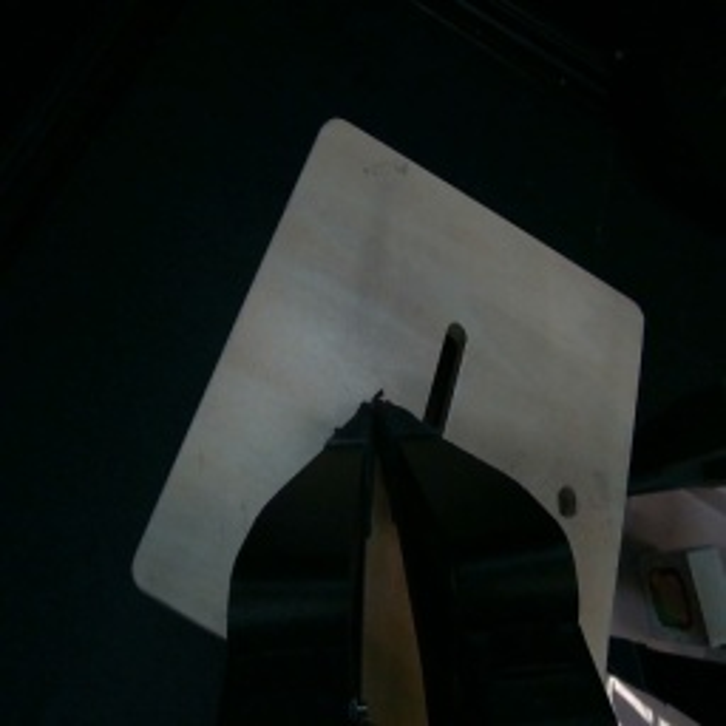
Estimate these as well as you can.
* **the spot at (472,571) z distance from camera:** 71 millimetres
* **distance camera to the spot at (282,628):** 70 millimetres
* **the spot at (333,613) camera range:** 70 millimetres
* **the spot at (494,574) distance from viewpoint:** 71 millimetres
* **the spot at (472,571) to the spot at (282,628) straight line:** 31 millimetres
